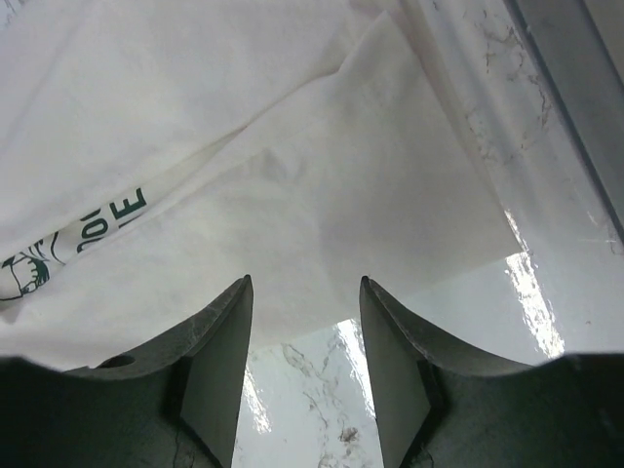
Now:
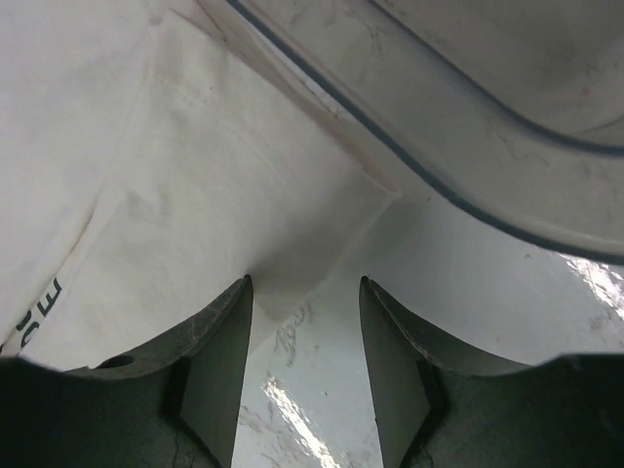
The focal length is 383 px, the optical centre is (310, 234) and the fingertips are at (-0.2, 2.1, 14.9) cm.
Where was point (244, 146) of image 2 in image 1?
[394, 152]
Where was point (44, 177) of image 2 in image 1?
[162, 93]
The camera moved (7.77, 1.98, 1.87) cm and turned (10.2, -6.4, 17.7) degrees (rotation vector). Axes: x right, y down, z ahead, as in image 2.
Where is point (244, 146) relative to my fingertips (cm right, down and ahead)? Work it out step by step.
In image 1: (394, 152)
Lens distortion: small
Corrected for the turn = (394, 152) rotated by (-10.2, 6.4, -17.7) degrees = (418, 191)
Shift in x = 418 − 244 = 174 px
Pixels from centre = 418 − 310 = 108 px
Depth = (focal length × move right − pixels from centre × move ahead) ÷ shift = (383 × 7.77 − 108 × 1.87) ÷ 174 = (2975.91 − 201.96) ÷ 174 = 2773.95 ÷ 174 = 15.9 cm
Right of the camera = (x − centre x) × depth ÷ focal length = (244 − 310) × 15.9 ÷ 383 = -2.7 cm
Down from the camera = (y − centre y) × depth ÷ focal length = (146 − 234) × 15.9 ÷ 383 = -3.7 cm
Offset = (right, down, depth) − fingertips = (-2.7, -3.7, 15.9) − (-0.2, 2.1, 14.9) = (-2.5, -5.8, 1.0) cm
If I closed now, would that point be between the fingertips? no
